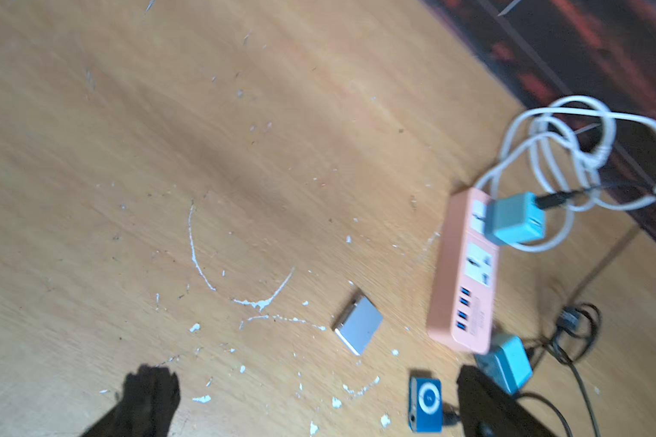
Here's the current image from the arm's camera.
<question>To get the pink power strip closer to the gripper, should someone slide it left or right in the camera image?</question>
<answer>left</answer>
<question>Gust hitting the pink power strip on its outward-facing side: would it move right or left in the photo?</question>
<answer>left</answer>
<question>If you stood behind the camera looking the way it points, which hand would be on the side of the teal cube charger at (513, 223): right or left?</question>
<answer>right</answer>
